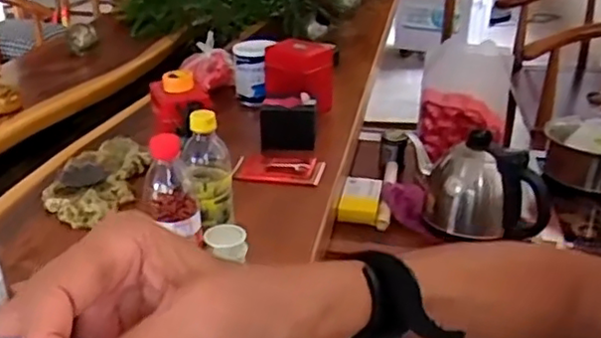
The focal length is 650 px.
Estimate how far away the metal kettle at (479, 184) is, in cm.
100.5
